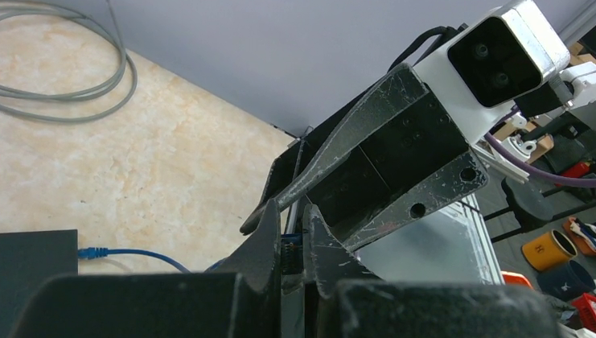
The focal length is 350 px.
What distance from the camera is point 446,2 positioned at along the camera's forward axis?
25.87 inches

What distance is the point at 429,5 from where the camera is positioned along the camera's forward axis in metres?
0.665

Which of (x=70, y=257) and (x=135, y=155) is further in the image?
(x=135, y=155)

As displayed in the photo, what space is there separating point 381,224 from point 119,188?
1.521ft

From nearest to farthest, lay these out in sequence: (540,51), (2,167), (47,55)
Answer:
(540,51) → (2,167) → (47,55)

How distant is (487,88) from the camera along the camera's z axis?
19.1cm

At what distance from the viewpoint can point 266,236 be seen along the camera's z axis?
4.09 inches

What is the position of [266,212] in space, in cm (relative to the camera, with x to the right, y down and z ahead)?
(-1.2, 1.6, 13.0)

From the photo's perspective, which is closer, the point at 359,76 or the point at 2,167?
the point at 2,167

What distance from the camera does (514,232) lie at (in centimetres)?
196.0

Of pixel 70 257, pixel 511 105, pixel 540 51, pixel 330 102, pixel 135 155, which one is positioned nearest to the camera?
pixel 540 51

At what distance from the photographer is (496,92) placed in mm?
187

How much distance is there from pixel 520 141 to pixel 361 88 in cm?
90.4

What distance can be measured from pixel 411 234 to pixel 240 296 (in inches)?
32.83

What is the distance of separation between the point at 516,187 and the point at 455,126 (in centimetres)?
202.1

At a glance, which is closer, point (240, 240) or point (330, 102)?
point (240, 240)

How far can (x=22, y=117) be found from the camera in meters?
0.515

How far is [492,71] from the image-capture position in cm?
18.3

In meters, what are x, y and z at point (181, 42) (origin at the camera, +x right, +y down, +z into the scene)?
(-0.263, -0.286, 0.777)

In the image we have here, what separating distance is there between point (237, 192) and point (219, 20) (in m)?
0.378

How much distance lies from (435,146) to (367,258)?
0.529 metres

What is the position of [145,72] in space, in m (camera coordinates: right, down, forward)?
(-0.316, -0.200, 0.715)

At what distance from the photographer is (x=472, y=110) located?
196mm
